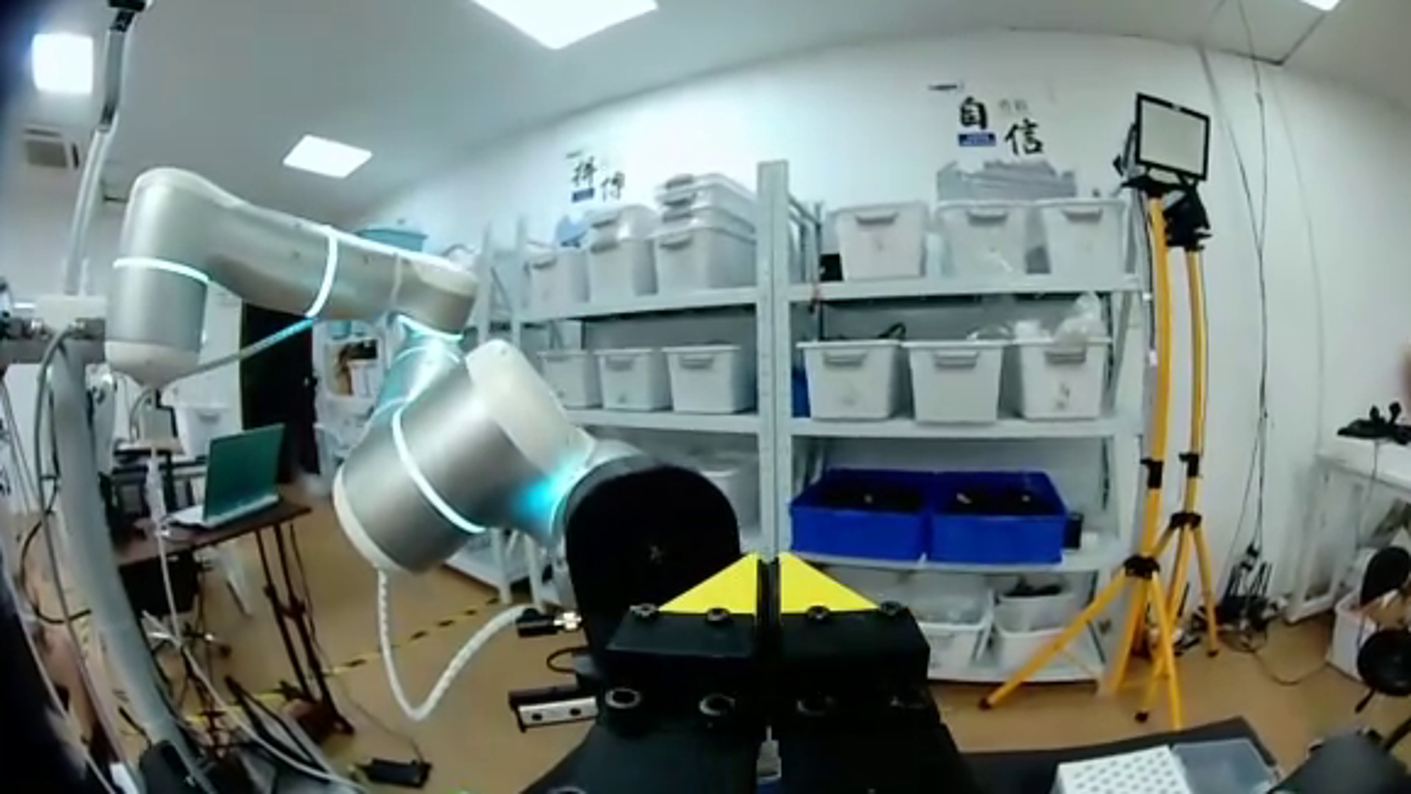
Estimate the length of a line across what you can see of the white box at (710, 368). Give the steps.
Actual span ≈ 22.8 cm
Edge pixels: (710, 345), (710, 411)
Apparent span = 411 - 345 = 66 px
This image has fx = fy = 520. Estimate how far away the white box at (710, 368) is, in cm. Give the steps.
Distance from the camera = focal length · actual span / apparent span = 520 · 22.8 / 66 = 179.6 cm
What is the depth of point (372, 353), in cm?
269.7
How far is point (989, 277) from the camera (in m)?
1.38
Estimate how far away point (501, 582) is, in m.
2.08
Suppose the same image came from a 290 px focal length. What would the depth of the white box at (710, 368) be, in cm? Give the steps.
Distance from the camera = focal length · actual span / apparent span = 290 · 22.8 / 66 = 100.2 cm
